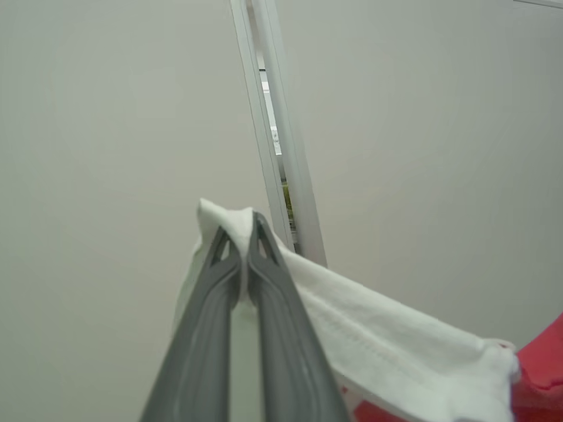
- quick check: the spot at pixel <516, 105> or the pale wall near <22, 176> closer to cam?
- The pale wall near <22, 176> is the nearer one.
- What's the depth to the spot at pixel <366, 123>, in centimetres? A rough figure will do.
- Depth: 51 cm.
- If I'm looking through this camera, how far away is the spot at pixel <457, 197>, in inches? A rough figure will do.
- Its depth is about 22 in.
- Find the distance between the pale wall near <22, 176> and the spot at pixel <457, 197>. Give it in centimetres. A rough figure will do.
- It's about 71 cm.
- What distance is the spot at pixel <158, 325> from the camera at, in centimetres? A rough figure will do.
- Roughly 38 cm.
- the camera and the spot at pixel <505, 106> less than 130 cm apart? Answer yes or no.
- yes
